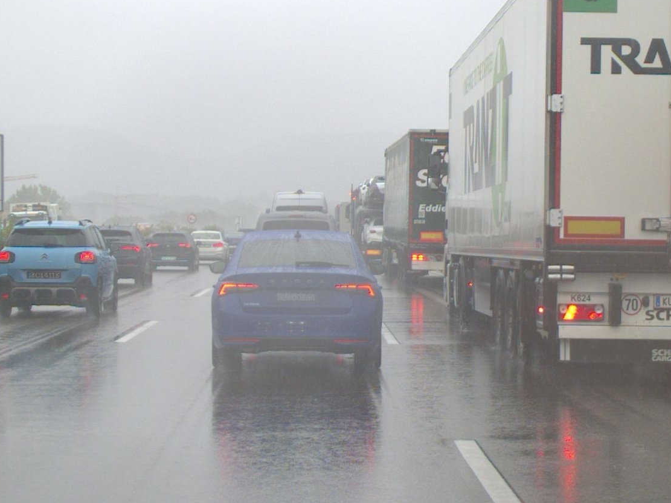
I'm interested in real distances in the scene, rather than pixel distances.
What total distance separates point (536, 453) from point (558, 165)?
2.61 metres

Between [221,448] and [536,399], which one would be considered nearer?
[536,399]

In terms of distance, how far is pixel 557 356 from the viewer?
62.1 ft

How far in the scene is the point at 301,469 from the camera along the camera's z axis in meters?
20.3

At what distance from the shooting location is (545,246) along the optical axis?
19017mm

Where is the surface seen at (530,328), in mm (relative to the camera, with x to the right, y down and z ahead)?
(1787, 705, 18983)

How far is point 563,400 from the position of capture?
744 inches

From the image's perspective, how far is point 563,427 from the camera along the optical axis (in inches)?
741

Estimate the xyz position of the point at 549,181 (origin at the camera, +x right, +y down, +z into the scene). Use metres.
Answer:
(1.95, -0.64, 18.90)

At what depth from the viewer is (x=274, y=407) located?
20267mm

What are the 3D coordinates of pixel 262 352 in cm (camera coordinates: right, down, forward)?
(-72, 100, 2051)

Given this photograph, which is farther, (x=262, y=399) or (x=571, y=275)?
(x=262, y=399)

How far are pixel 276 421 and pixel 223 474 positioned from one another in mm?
724

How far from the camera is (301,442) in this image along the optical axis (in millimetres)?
20278

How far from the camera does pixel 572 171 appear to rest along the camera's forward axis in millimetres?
18684

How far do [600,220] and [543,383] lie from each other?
1.58 meters

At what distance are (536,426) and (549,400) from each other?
0.27 meters

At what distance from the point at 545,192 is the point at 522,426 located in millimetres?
2138

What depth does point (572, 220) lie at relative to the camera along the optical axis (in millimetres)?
18892

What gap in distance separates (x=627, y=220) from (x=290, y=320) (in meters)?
3.53
